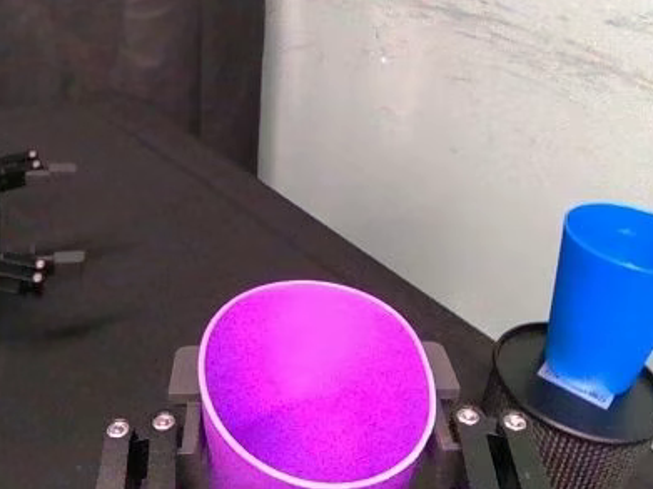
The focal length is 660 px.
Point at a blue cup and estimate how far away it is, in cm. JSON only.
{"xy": [627, 291], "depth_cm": 29.2}
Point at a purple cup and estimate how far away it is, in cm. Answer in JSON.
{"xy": [316, 376], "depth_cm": 16.8}
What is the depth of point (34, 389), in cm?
43.2
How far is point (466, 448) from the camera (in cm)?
13.4
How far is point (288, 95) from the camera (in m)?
1.120
